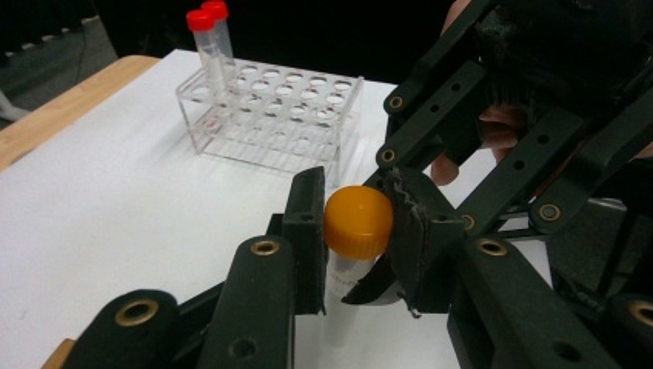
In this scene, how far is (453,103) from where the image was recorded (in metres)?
0.12

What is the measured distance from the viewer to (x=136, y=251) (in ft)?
0.87

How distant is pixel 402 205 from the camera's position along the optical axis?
0.09 metres

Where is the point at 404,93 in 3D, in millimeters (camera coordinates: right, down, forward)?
(31, -37, 133)

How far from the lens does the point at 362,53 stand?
83.9 centimetres

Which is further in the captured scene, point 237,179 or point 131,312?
point 237,179

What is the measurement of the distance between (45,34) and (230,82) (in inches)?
88.32

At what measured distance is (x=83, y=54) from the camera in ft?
5.86

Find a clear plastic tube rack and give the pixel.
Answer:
(270, 116)

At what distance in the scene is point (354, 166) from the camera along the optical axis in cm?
33.6

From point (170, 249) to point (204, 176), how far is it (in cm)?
8.4

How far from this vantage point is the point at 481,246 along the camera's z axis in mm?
71

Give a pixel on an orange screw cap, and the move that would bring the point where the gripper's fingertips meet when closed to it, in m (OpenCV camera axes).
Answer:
[358,222], offset (-0.001, 0.002, -0.026)

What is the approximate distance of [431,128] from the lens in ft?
0.41

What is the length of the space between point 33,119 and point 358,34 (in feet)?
2.19

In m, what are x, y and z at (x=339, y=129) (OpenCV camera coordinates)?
(0.011, -0.045, 0.276)

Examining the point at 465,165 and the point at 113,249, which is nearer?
the point at 113,249

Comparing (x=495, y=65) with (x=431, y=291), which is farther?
(x=495, y=65)

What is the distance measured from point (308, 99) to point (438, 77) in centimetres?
18.0
